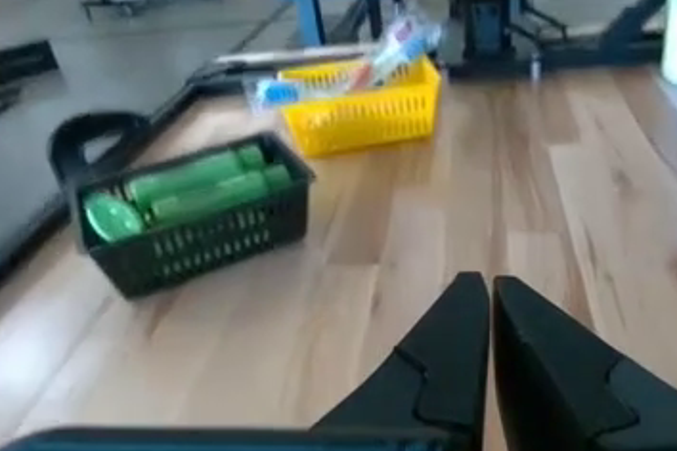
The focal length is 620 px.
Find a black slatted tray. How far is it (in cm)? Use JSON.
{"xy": [207, 247], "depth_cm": 41.8}
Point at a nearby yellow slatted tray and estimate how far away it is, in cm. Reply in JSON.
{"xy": [370, 113], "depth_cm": 57.1}
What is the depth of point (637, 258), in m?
0.401
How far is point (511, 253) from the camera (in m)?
0.422
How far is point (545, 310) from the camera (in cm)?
8.9
